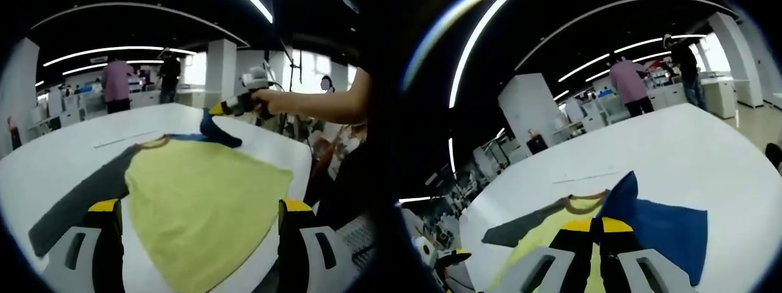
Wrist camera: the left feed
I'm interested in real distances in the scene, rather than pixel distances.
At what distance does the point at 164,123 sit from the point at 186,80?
219.01 inches

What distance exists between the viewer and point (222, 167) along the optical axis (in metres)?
0.329

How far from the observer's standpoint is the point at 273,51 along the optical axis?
10.883 ft

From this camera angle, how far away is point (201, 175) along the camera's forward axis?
0.299m

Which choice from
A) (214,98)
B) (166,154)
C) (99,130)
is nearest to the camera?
(166,154)

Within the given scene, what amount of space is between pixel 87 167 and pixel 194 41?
549.6 centimetres

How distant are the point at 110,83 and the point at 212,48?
12.877 feet

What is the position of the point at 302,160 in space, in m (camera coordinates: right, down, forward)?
(0.366, 0.051, 0.354)

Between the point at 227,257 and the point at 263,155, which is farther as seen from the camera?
the point at 263,155

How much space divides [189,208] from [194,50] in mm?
6226

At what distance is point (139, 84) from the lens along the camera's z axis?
4.733m

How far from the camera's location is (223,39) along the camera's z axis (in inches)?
133.73

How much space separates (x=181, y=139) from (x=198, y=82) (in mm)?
5321

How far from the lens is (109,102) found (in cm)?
157.1

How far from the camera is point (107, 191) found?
0.754 ft

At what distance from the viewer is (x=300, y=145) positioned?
18.31 inches

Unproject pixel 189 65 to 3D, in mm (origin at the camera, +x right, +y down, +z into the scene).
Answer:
(-287, -3541, 5158)

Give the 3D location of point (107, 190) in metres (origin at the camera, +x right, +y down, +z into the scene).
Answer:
(-0.190, 0.094, 0.232)

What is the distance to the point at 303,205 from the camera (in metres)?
0.075

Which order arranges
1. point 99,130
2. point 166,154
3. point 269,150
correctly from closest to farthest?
1. point 166,154
2. point 269,150
3. point 99,130

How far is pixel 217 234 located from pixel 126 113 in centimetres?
96.1

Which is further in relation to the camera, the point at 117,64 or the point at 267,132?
the point at 117,64

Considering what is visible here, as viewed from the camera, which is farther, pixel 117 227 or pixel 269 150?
pixel 269 150
